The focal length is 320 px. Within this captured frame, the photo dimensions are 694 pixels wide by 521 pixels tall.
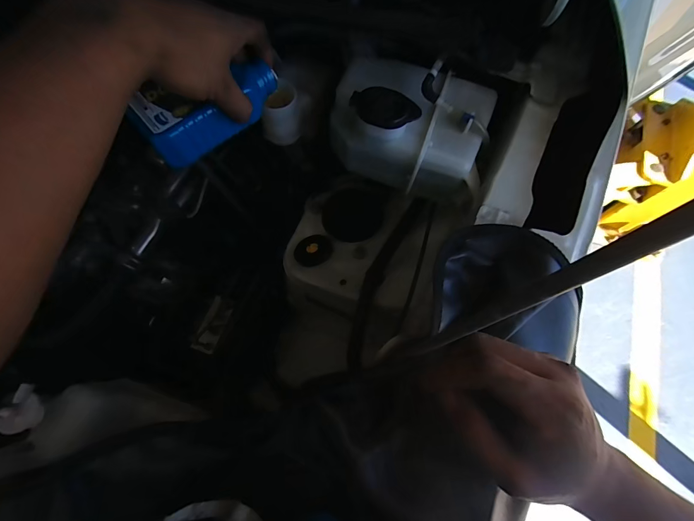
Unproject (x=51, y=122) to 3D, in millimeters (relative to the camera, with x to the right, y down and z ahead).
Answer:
(-149, -70, 163)

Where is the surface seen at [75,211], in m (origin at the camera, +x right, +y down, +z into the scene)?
(-0.163, -0.029, 0.194)

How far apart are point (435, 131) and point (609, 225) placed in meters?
1.656

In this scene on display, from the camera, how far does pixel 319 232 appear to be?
481 millimetres

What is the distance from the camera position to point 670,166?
3.843ft

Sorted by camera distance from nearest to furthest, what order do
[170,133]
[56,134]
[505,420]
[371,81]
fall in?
[56,134], [505,420], [170,133], [371,81]

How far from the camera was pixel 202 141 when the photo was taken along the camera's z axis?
0.313 meters

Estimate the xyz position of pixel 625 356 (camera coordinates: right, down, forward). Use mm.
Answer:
(1144, 394, 1327)

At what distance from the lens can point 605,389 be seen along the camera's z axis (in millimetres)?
1277

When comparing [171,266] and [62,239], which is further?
[171,266]

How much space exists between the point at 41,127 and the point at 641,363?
1.837 meters

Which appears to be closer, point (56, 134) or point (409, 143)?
point (56, 134)

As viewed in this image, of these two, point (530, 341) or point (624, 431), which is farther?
point (624, 431)

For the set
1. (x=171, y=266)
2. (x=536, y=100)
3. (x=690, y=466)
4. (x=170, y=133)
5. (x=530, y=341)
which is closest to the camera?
(x=530, y=341)

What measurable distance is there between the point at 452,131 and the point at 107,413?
49.8cm

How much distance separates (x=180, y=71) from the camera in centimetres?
22.7

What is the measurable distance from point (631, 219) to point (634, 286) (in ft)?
0.976

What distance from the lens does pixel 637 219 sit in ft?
4.530

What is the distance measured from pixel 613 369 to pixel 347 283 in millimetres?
1431

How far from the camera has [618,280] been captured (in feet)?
4.611

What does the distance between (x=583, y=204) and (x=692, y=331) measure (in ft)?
5.358

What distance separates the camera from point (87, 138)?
7.14 inches

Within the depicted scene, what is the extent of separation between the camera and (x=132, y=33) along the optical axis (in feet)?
0.616
